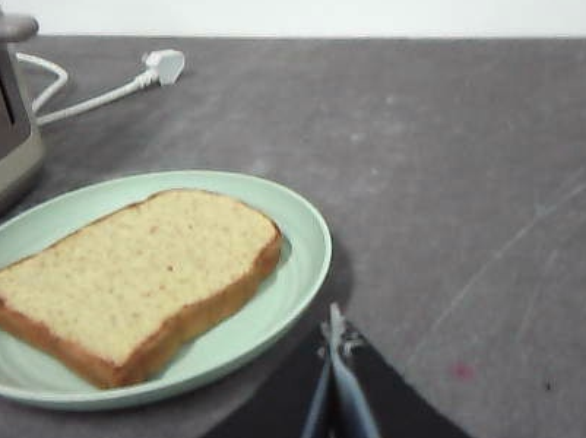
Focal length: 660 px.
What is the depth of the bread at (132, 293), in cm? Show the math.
Actual size ≈ 13.8 cm
Opposite edges: (34, 343), (274, 222)
Apparent size = √((274 − 34)² + (343 − 222)²) = 269 px
Depth = focal length × actual size ÷ apparent size = 660 × 13.8 ÷ 269 = 33.9 cm
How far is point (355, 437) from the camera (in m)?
0.099
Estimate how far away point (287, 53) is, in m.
0.739
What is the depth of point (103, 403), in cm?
27.1
